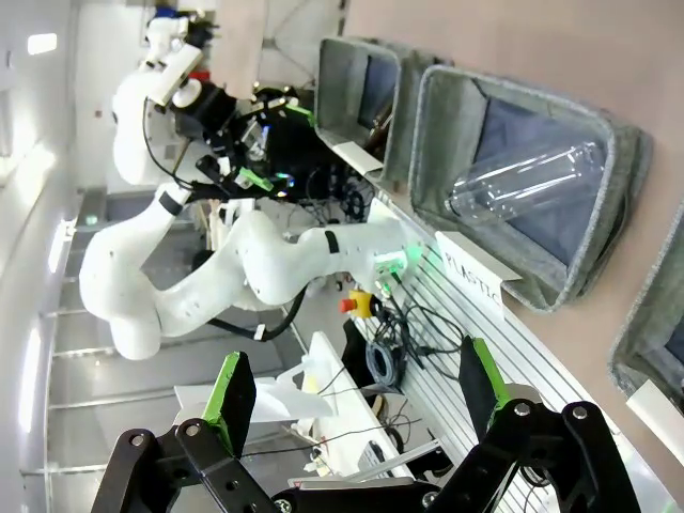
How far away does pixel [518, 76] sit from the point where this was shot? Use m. 0.46
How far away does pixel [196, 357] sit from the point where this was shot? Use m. 3.58
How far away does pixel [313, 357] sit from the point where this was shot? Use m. 1.22
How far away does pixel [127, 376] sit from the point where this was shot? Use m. 3.03
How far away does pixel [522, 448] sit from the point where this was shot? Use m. 0.09
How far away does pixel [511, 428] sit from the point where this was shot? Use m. 0.09
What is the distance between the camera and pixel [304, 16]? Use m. 1.78
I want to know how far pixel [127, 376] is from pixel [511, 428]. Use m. 3.71
